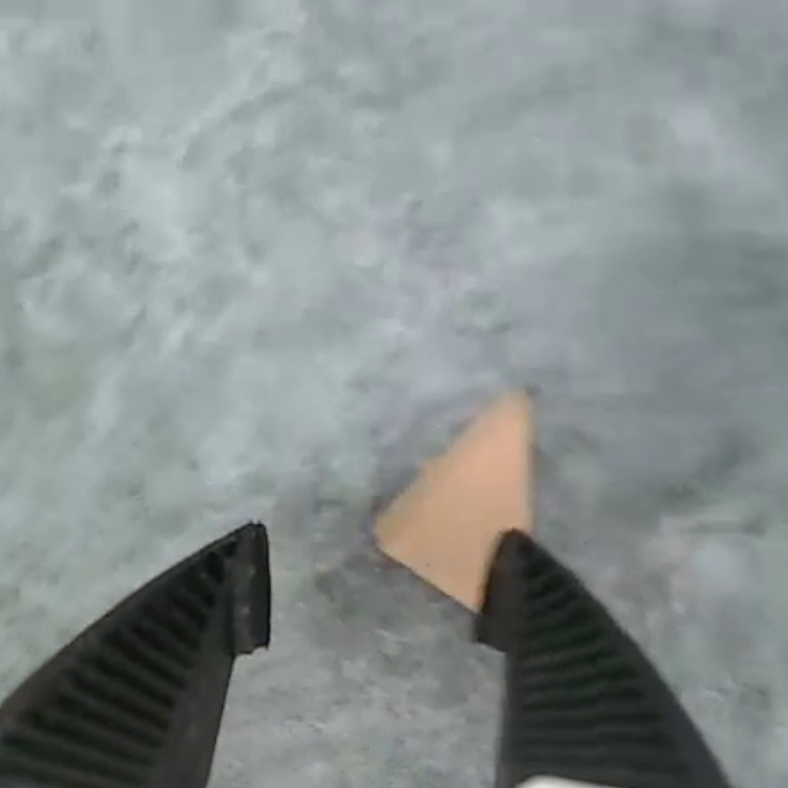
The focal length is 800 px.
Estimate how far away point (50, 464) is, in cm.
13.2
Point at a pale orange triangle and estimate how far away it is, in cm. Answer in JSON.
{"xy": [464, 498], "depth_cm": 13.9}
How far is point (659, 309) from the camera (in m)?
0.133
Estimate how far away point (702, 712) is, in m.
0.164
